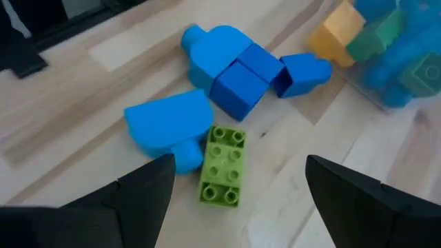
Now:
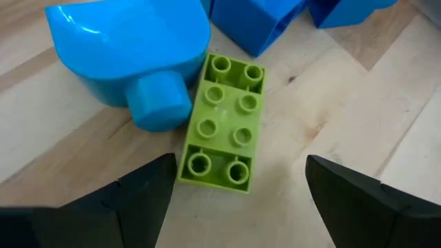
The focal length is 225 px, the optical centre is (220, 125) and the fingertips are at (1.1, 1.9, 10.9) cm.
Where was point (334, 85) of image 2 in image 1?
[292, 136]
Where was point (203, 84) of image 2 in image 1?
[209, 145]
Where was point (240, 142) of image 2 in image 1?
[232, 178]
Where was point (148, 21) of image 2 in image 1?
[178, 112]
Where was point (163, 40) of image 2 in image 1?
[186, 123]
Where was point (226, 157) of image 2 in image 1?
[224, 188]
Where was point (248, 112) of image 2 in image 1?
[236, 160]
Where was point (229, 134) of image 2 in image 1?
[226, 174]
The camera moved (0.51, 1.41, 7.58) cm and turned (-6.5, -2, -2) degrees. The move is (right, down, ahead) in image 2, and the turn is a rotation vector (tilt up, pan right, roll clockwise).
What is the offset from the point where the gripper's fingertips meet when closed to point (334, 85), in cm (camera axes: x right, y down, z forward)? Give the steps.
Match in image 1: (292, 136)
Lens distortion: small
Corrected for the turn = (292, 136) rotated by (6.5, 2, 2) degrees = (301, 113)
Disparity in x = 301 - 334 = -33 px
Pixels from centre = 301 - 220 = 81 px
Depth = (focal length × move right - pixels from centre × move ahead) / disparity = (225 × 0.51 - 81 × 7.58) / (-33) = (114.75 - 613.98) / (-33) = -499.23 / (-33) = 15.1 cm
Right of the camera = (x - centre x) × depth / focal length = (334 - 220) × 15.1 / 225 = 7.7 cm
Down from the camera = (y - centre y) × depth / focal length = (85 - 125) × 15.1 / 225 = -2.7 cm
Offset = (right, down, depth) - fingertips = (7.7, -2.7, 15.1) - (1.1, 1.9, 10.9) = (6.6, -4.6, 4.2) cm
Would closing now pinch that exact spot? no
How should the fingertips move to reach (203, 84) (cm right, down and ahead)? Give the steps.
Match in image 1: (209, 145)
Lens distortion: small
Corrected for the turn = (209, 145) rotated by (6.5, 2, 2) degrees = (217, 119)
Disparity in y = 119 - 84 = 35 px
Pixels from centre = 119 - 125 = -6 px
Depth = (focal length × move down - pixels from centre × move ahead) / disparity = (225 × 1.41 - (-6) × 7.58) / 35 = (317.25 - (-45.48)) / 35 = 362.73 / 35 = 10.4 cm
Right of the camera = (x - centre x) × depth / focal length = (203 - 220) × 10.4 / 225 = -0.8 cm
Down from the camera = (y - centre y) × depth / focal length = (84 - 125) × 10.4 / 225 = -1.9 cm
Offset = (right, down, depth) - fingertips = (-0.8, -1.9, 10.4) - (1.1, 1.9, 10.9) = (-1.9, -3.8, -0.5) cm
Would closing now pinch that exact spot? no
